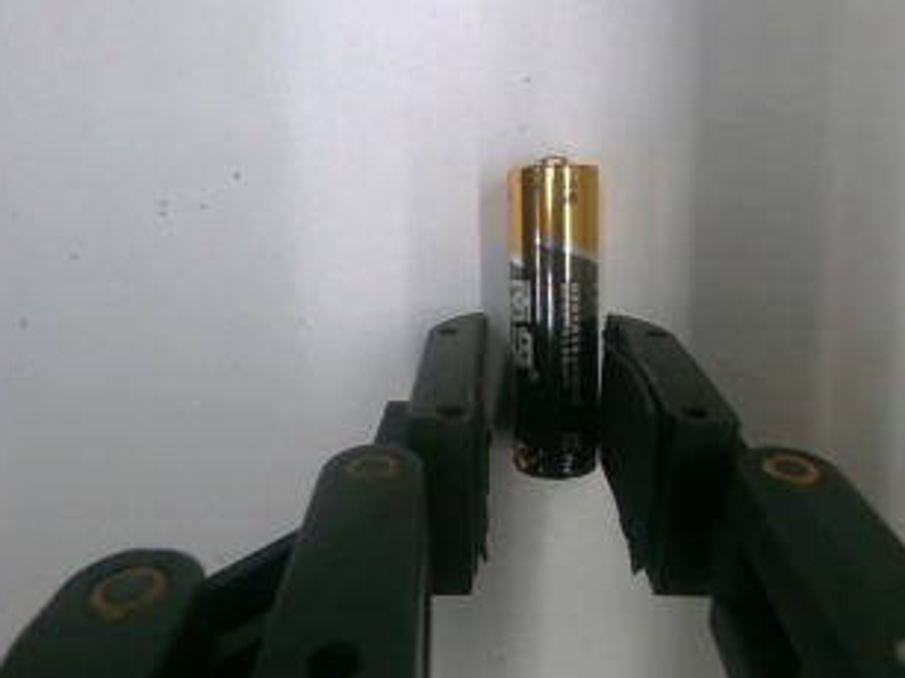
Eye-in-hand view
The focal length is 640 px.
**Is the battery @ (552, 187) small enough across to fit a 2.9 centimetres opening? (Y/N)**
Y

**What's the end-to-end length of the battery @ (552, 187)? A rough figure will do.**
5 centimetres

